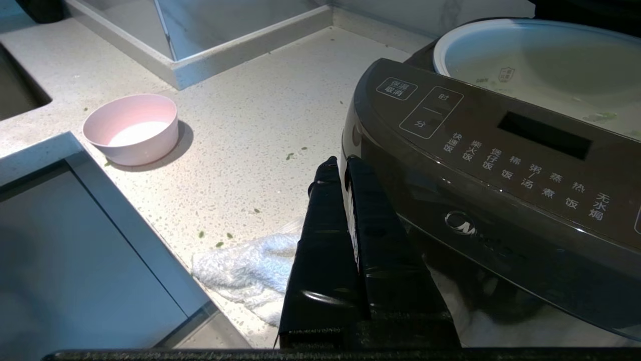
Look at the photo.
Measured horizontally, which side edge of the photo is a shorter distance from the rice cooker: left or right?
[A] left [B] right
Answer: B
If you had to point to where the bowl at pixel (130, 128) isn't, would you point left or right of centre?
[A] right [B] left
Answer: A
